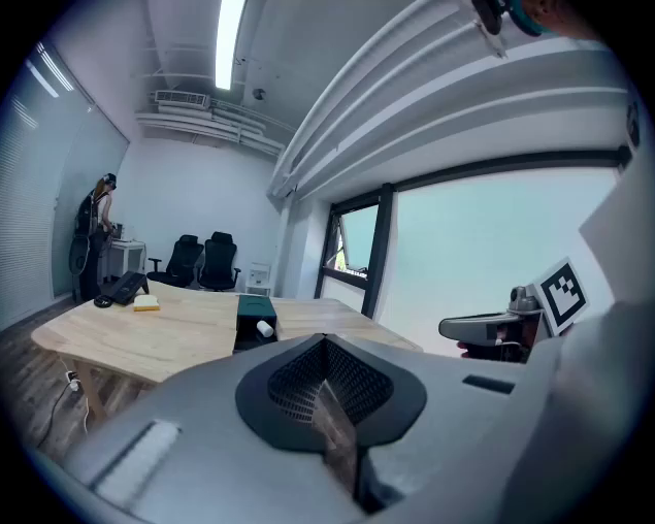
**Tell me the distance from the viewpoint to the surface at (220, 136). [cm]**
~185.6 centimeters

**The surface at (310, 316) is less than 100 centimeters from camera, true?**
yes

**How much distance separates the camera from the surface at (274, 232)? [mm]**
~2884 millimeters

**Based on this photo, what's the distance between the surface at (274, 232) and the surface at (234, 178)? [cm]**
~124.7 centimeters

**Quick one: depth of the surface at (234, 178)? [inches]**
~92.7 inches

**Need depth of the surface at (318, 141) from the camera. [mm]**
~1164 millimeters

